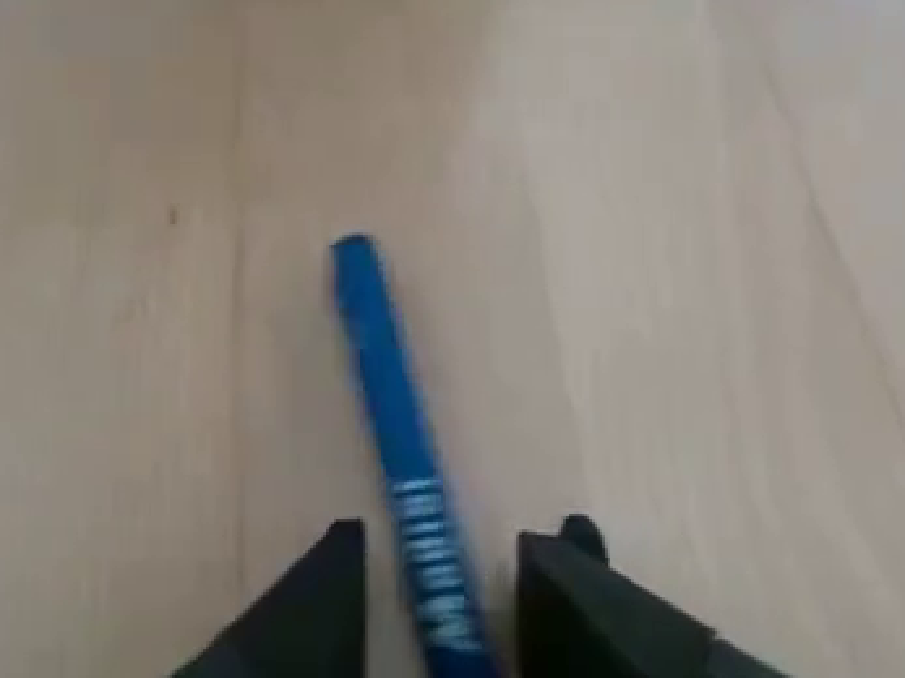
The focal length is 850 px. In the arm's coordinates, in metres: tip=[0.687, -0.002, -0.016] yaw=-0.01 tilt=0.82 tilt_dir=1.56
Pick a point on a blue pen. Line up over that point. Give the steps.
Blue pen: at (421, 548)
Where the gripper would land: (446, 586)
Offset right in the picture ≈ -0.005 m
Offset up in the picture ≈ -0.004 m
Picture right, in the arm's axes = (cos(yaw), sin(yaw)) = (cos(-0.01), sin(-0.01)) = (1.000, -0.010)
Picture up, in the arm's axes = (-sin(yaw), cos(yaw)) = (0.010, 1.000)
Move = offset right · picture right + offset up · picture up = -0.005 · (1.000, -0.010) + (-0.004) · (0.010, 1.000) = (-0.005, -0.004) m
Target = tip + move = (0.687, -0.002) + (-0.005, -0.004) = (0.682, -0.006) m
Distance to move = √((-0.005)² + (-0.004)²) = 0.006 m
Lined up already (within 0.02 m)? 0.006 < 0.02, so yes
